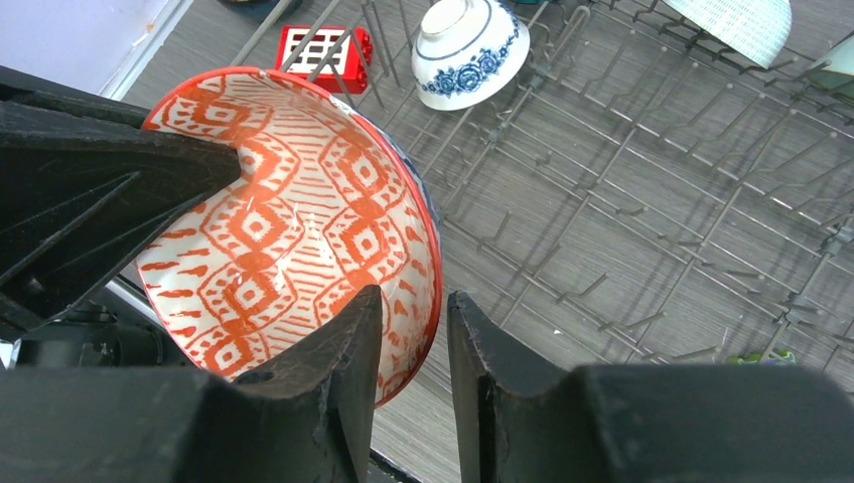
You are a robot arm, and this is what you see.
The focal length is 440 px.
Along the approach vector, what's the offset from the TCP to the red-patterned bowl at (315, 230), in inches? 1.6 in
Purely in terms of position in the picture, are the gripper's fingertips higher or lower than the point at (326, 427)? Higher
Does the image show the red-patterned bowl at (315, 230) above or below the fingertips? Above
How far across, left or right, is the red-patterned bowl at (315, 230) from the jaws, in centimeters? Left by 4.2 cm
